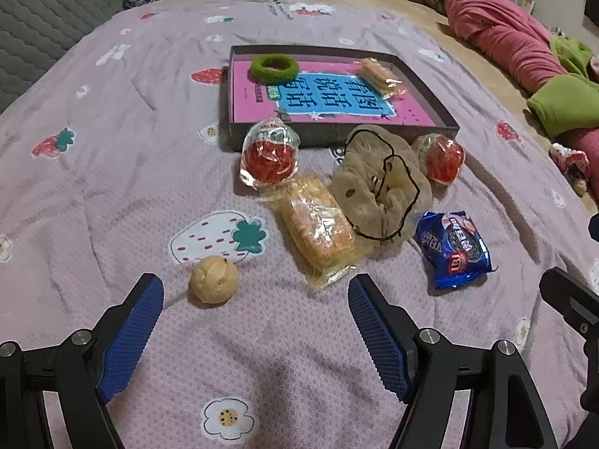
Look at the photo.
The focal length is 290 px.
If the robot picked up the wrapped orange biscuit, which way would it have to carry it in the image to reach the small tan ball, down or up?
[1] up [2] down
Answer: 2
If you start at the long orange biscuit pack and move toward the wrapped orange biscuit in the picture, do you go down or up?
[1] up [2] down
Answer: 1
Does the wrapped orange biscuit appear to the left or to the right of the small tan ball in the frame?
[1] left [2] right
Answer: 2
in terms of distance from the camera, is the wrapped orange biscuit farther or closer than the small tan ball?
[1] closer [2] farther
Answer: 2
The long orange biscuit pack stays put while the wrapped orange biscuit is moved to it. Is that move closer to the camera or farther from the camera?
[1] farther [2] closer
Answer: 2
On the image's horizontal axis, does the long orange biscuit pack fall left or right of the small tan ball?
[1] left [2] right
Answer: 2
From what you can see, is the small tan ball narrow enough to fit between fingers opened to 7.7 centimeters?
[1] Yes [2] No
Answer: 1
